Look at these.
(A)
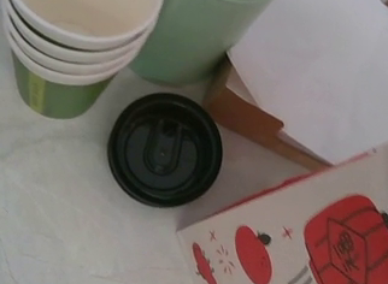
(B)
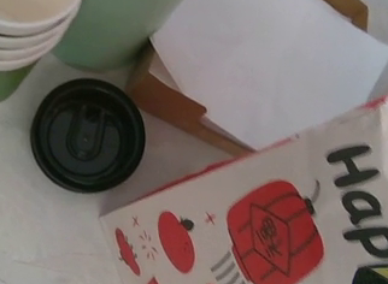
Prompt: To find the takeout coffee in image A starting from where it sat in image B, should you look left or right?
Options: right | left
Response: right

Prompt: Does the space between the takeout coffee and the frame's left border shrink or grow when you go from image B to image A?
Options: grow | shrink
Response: grow

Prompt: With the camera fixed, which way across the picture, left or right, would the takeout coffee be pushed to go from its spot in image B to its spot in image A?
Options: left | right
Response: right

